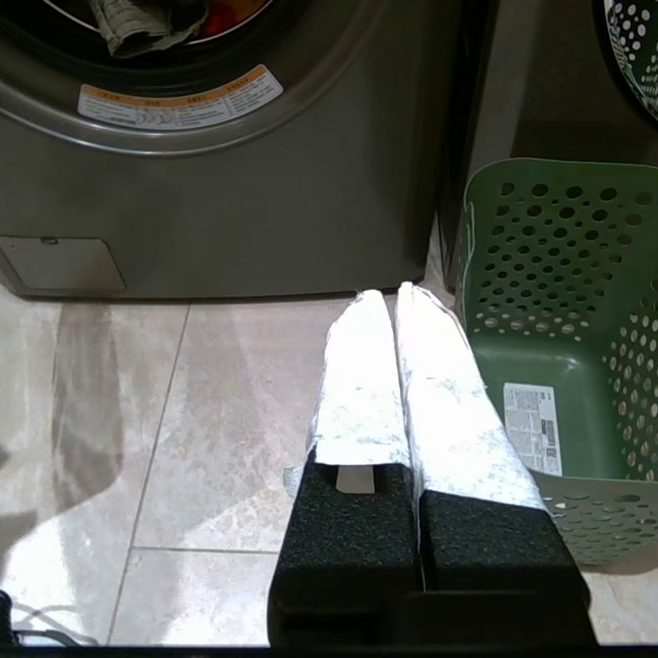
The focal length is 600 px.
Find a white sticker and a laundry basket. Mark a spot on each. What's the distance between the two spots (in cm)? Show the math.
White sticker: at (151, 112), depth ≈ 69.4 cm
Laundry basket: at (646, 396), depth ≈ 72.1 cm
Offset in the image plane ≈ 68.4 cm
Depth offset = 72.1 - 69.4 = 2.7 cm
Distance = √(offset in the image plane² + depth offset²) = √(68.4² + 2.7²) = 68.5 cm
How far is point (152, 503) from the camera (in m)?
0.74
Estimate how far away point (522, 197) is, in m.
0.69
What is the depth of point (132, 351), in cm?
88.2
